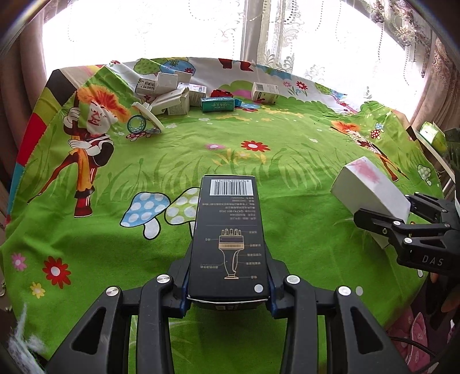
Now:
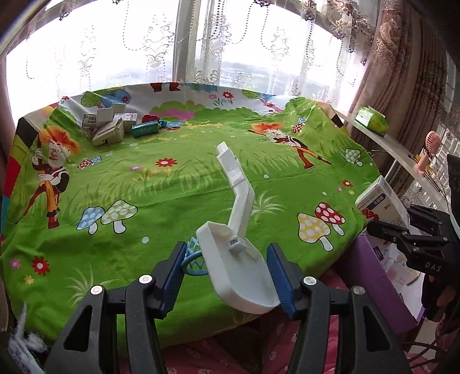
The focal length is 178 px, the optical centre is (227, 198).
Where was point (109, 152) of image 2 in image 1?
[171, 124]
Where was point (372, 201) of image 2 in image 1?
out of view
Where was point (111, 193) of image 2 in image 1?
[180, 176]
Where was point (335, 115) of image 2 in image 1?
[410, 127]
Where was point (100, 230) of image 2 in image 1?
[164, 233]
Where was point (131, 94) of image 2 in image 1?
[196, 66]
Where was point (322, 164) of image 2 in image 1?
[403, 178]
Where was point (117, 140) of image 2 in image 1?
[180, 113]
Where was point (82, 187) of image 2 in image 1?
[132, 163]
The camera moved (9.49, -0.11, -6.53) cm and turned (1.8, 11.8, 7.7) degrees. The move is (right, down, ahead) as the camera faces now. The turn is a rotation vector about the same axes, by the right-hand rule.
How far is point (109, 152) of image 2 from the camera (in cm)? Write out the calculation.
Match in image 1: (171, 124)
Lens distortion: too large to triangulate
Depth by eye ≈ 33.4 cm
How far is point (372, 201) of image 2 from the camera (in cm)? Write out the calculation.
Match in image 1: out of view, so can't triangulate
Depth by eye ≈ 14.1 cm
